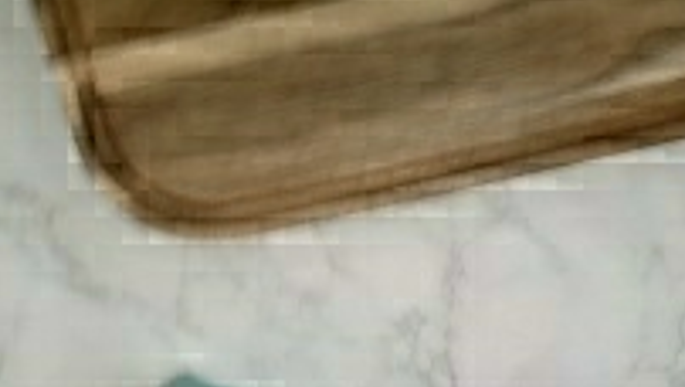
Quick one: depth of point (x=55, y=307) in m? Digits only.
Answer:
0.451
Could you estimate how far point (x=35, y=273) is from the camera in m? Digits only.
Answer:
0.451
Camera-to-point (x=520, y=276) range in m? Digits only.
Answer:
0.444
